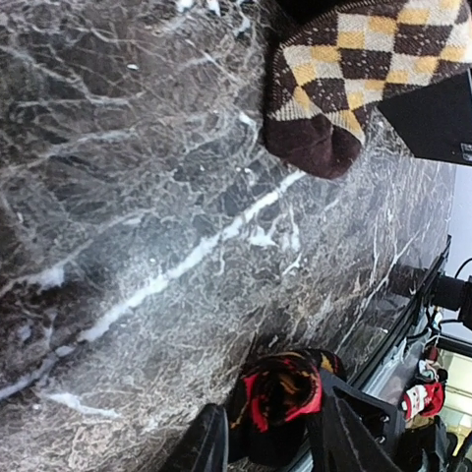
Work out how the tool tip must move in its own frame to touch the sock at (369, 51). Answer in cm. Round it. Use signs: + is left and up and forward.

[-4, 11, 9]

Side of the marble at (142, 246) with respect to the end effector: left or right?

left

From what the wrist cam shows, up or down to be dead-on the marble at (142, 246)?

up

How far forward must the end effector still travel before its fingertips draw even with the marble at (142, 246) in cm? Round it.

4

